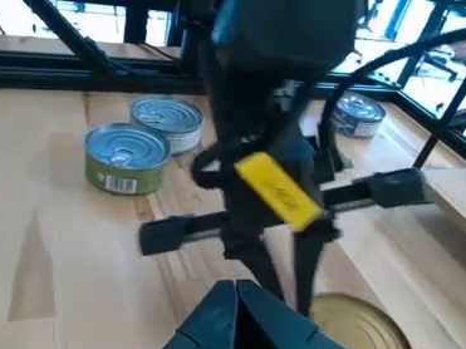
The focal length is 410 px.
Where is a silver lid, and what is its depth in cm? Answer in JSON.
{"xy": [124, 144], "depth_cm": 41.0}
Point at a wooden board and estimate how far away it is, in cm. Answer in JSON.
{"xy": [5, 290], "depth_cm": 29.5}
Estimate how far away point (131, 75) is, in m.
0.554
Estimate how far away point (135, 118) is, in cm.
45.4
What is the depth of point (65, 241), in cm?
34.1
